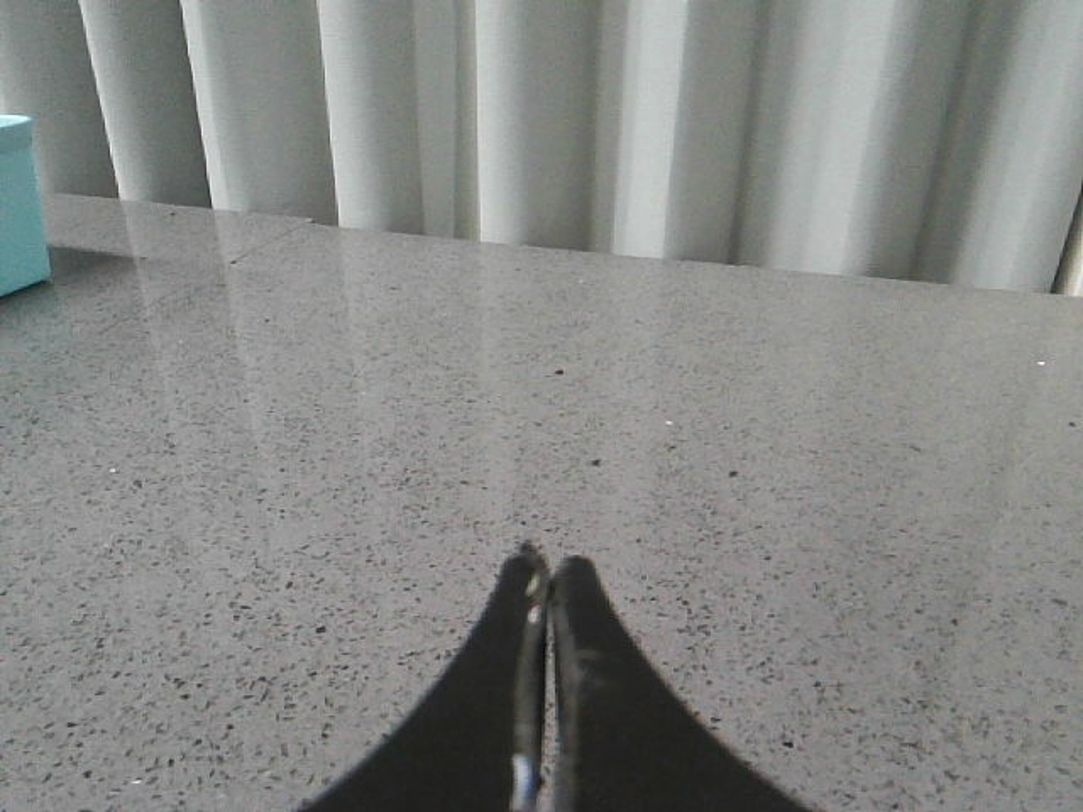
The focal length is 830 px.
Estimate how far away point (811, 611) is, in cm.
28.7
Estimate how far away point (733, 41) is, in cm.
56.3
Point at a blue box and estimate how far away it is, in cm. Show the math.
Position in the image: (21, 203)
Edge pixels: (25, 115), (25, 288)
Apparent size = 288 − 115 = 173 px
Real size ≈ 10.7 cm
Distance from the camera = focal length × real size / apparent size = 830 × 10.7 / 173 = 51.3 cm
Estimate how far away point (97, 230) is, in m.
0.658
